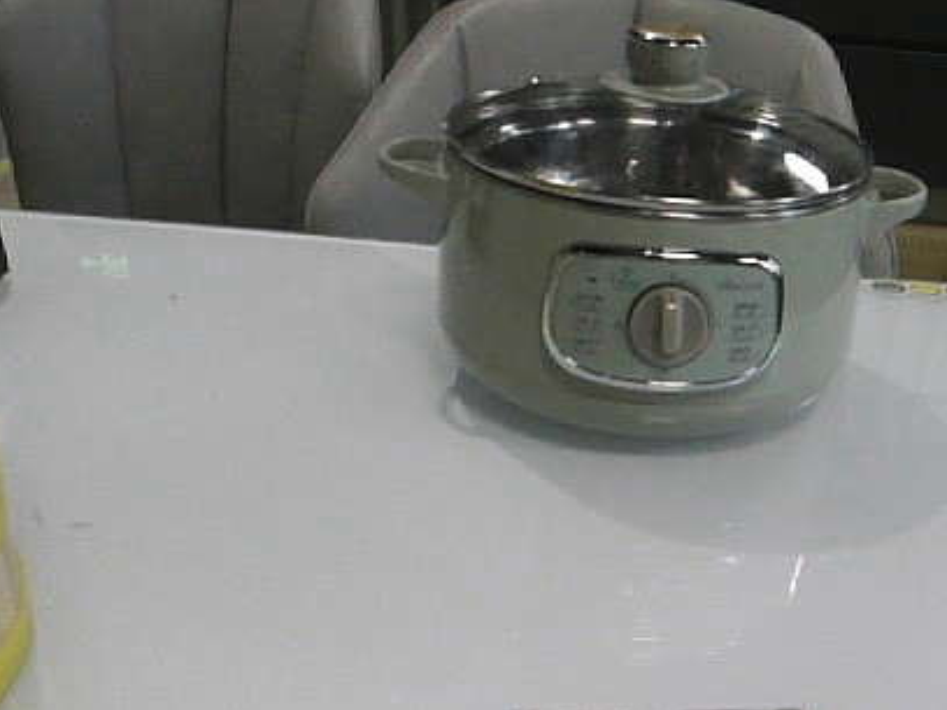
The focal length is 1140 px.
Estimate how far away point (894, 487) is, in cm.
62.2
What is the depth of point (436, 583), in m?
0.514
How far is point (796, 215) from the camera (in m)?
0.570
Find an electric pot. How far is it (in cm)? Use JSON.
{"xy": [659, 226], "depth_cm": 55.1}
